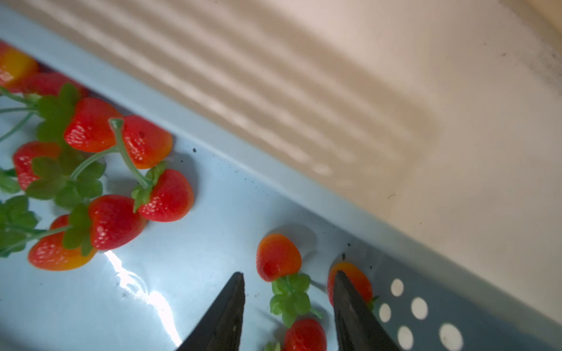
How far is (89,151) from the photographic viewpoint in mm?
113

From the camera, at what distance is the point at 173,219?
11.7 cm

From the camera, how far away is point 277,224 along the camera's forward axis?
0.128 meters

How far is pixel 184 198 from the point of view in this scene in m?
0.118

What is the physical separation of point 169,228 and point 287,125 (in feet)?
0.312

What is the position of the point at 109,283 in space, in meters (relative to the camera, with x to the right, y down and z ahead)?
(-0.102, 0.060, 0.116)

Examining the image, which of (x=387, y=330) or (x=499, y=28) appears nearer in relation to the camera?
(x=387, y=330)

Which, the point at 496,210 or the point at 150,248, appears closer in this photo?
the point at 150,248

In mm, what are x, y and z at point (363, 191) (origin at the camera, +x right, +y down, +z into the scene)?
(57, 12, 137)

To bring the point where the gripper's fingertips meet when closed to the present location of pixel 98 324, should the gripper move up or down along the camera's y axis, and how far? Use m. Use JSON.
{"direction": "down", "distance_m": 0.032}

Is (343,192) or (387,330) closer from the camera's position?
(387,330)

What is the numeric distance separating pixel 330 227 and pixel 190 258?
0.300ft

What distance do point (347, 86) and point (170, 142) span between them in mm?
120

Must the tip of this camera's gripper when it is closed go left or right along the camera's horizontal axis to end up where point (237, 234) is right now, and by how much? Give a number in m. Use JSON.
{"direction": "left", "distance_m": 0.028}

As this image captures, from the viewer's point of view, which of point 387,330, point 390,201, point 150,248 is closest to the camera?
point 387,330

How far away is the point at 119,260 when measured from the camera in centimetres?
11.6

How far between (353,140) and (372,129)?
1.6 centimetres

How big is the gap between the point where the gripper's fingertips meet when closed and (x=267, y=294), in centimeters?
4.0

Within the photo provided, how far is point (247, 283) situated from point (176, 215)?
6.0 cm

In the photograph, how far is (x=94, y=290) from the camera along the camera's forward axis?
0.377ft

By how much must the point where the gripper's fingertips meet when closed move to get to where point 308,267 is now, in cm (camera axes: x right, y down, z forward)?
(1.7, 0.7, 3.5)

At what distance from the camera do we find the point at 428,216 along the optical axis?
14.2cm

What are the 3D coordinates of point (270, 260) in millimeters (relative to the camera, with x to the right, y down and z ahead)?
(-7, 50, 121)

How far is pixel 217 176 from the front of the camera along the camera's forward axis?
0.402 feet

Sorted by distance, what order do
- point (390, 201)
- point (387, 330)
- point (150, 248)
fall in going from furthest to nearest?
point (390, 201)
point (150, 248)
point (387, 330)

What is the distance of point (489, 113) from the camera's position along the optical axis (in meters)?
0.146

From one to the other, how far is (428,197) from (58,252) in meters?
0.230
